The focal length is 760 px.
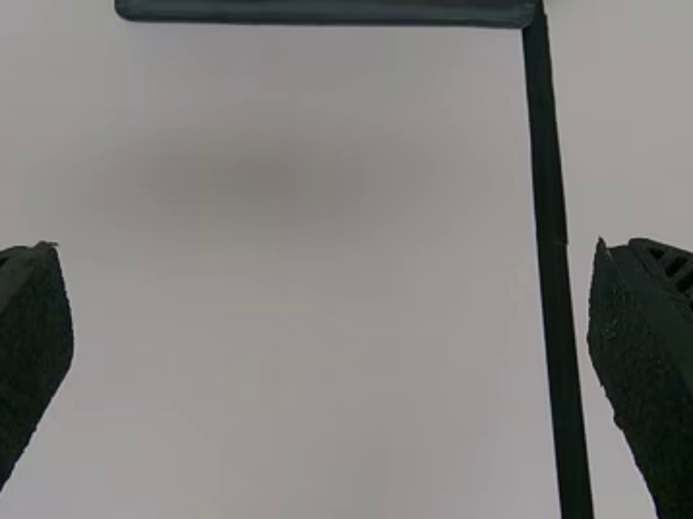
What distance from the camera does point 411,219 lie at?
1.538 feet

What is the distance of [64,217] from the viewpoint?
47.5cm

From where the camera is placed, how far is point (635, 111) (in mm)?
492

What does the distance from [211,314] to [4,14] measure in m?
0.273

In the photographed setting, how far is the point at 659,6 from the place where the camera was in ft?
1.716

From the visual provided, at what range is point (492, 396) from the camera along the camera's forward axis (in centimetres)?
42.8

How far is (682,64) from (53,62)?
0.431 meters

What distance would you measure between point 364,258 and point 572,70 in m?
0.197

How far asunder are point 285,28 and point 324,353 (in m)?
0.232

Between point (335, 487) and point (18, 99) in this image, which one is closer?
point (335, 487)

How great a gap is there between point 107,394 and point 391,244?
0.183m

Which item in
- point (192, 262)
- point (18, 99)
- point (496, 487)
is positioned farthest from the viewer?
point (18, 99)

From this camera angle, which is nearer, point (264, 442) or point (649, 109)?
point (264, 442)

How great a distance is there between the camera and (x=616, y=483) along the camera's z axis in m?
0.408

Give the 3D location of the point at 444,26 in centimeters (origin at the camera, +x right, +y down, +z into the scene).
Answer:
(6.8, -16.3, 52.0)

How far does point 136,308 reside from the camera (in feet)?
1.485

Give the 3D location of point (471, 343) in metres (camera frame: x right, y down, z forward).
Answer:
(0.072, 0.048, 0.439)

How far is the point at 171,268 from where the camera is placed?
46.1 cm

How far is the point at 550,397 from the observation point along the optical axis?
42.6 centimetres

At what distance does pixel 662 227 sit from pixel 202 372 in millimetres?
290

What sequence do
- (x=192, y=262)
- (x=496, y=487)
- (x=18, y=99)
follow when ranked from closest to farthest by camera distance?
(x=496, y=487) < (x=192, y=262) < (x=18, y=99)

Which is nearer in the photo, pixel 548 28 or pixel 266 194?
pixel 266 194

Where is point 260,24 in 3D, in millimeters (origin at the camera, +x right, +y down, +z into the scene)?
(-60, -164, 525)
